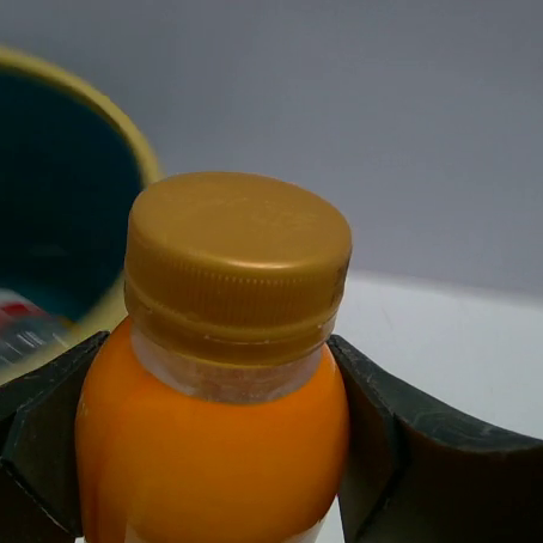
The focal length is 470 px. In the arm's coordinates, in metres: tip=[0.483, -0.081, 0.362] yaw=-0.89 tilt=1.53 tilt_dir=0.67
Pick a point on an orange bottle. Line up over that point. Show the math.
Orange bottle: at (213, 413)
Going straight down, the gripper lands at: (218, 344)
Gap right in the picture ≈ -0.011 m
Gap up in the picture ≈ -0.042 m
Picture right, in the arm's axes = (cos(yaw), sin(yaw)) = (cos(-0.89), sin(-0.89)) = (0.629, -0.777)
Picture up, in the arm's axes = (-sin(yaw), cos(yaw)) = (0.777, 0.629)
Move = gap right × picture right + gap up × picture up = -0.011 × (0.629, -0.777) + (-0.042) × (0.777, 0.629) = (-0.040, -0.018) m
Target = tip + move = (0.483, -0.081) + (-0.040, -0.018) = (0.443, -0.099) m
Distance to move = √((-0.040)² + (-0.018)²) = 0.044 m
Lined up to begin with (within 0.02 m)? 0.044 ≥ 0.02, so no
